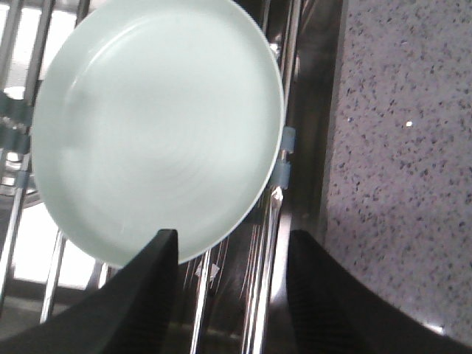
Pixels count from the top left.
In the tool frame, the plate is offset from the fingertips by 53 mm left, 0 mm up and 142 mm forward.
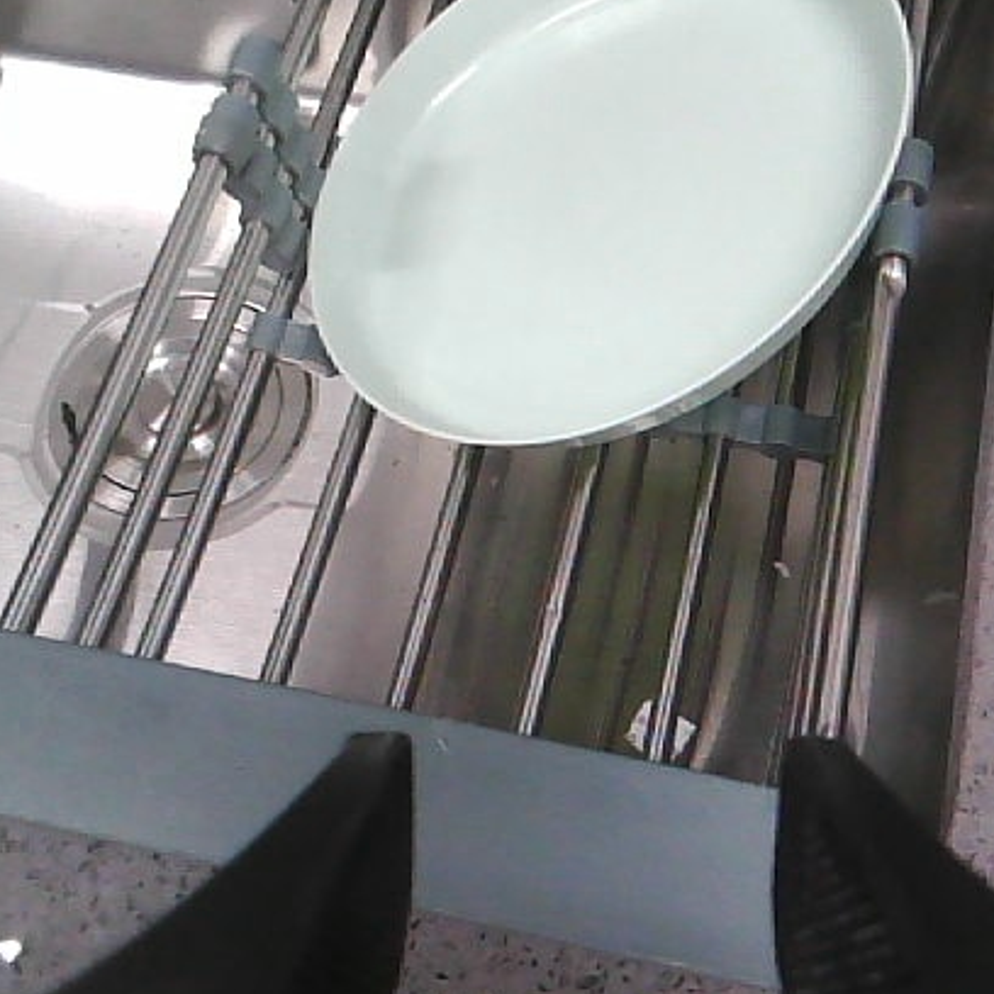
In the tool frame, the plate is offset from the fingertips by 5 mm right, 31 mm up and 273 mm forward.
